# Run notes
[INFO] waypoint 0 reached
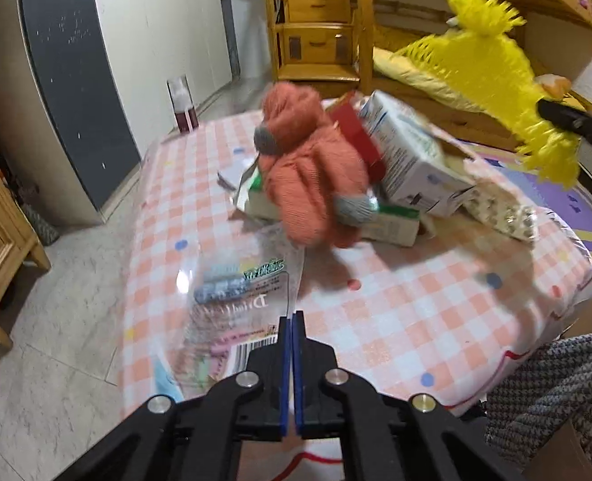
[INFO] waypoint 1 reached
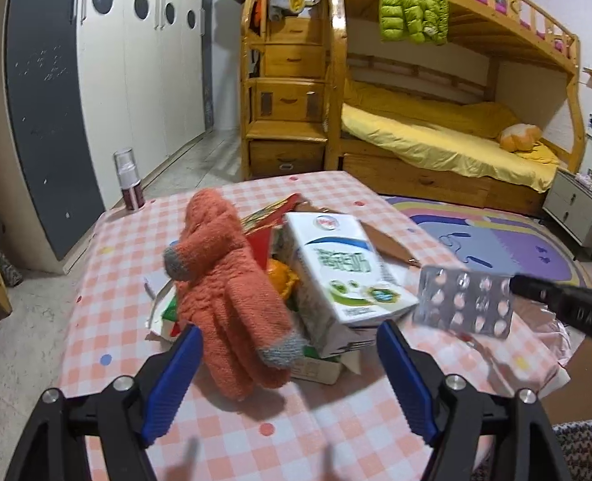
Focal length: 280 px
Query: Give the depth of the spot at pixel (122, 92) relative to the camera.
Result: ~40.9 inches.
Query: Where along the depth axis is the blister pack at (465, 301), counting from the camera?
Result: ~7.9 inches.
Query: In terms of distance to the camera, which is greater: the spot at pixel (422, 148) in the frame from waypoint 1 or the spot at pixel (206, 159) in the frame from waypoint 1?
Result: The spot at pixel (206, 159) in the frame from waypoint 1.
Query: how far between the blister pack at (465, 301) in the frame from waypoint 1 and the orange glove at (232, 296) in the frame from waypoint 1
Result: ~7.4 inches.
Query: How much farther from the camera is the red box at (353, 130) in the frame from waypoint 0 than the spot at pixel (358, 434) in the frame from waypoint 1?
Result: 1.6 inches.
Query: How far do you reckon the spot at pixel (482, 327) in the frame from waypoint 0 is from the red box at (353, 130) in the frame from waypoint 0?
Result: ~6.3 inches.
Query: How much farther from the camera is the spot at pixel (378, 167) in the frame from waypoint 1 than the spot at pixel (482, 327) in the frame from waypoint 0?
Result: 46.9 inches.
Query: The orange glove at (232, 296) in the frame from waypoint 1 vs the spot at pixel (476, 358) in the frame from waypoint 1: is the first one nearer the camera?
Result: Yep.
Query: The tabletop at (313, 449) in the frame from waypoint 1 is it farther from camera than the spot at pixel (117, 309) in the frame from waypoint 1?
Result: Nope.
